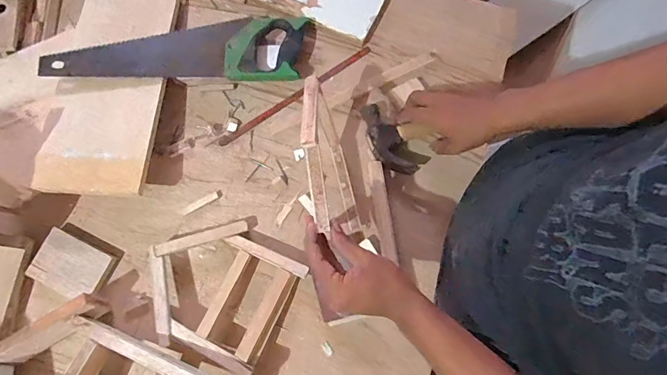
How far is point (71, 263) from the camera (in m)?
0.634
